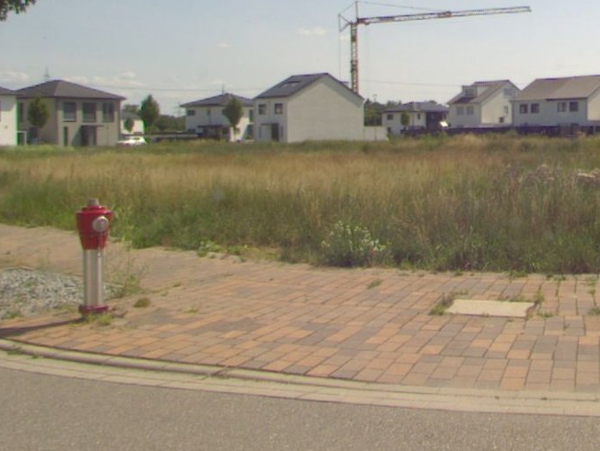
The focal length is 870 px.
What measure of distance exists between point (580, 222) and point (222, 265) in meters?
4.20

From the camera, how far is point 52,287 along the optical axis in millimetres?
9463

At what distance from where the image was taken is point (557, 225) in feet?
33.0

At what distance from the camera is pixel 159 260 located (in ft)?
36.5

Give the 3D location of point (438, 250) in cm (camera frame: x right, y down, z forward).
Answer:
(155, 28, 973)

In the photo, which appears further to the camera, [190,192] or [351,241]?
[190,192]

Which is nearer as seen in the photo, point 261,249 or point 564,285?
point 564,285

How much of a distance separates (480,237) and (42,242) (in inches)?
257

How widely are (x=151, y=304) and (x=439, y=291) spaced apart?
8.69ft

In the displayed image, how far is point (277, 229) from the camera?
12.2 m

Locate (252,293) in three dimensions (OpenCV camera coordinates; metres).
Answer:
(-0.42, 0.62, 8.82)

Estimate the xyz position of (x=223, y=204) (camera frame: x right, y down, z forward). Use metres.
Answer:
(-1.09, -0.33, 13.89)

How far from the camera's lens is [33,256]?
12.0m

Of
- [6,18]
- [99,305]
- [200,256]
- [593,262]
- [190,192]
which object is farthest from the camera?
[190,192]

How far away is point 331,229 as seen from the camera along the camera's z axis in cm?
1115

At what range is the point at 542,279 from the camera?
336 inches

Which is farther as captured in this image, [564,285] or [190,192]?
[190,192]

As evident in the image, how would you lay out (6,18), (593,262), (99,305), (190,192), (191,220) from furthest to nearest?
(190,192)
(191,220)
(6,18)
(593,262)
(99,305)

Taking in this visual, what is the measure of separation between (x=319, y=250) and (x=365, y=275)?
4.82 feet

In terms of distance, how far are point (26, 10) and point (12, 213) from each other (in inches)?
293

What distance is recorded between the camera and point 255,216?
12473mm

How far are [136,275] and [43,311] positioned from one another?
119 centimetres

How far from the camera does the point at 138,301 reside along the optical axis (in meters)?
8.52
